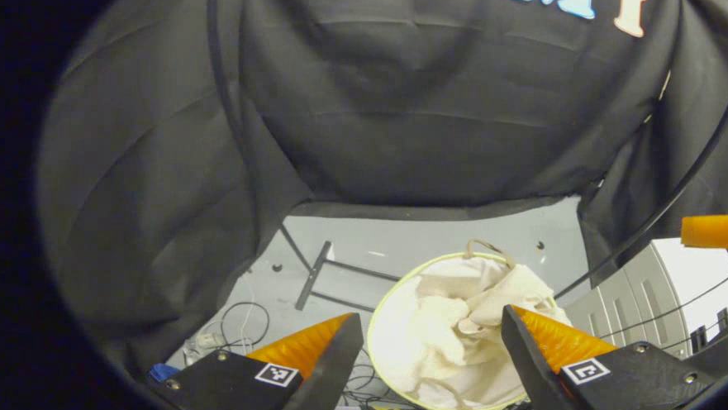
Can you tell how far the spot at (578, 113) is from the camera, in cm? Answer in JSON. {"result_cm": 62.1}
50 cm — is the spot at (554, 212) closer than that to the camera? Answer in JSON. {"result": false}
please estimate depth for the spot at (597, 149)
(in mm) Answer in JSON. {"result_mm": 708}
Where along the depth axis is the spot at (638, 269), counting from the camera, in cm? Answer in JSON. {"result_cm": 39.0}
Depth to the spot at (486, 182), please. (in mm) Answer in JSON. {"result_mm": 954}
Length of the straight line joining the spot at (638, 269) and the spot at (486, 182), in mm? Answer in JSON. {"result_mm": 686}
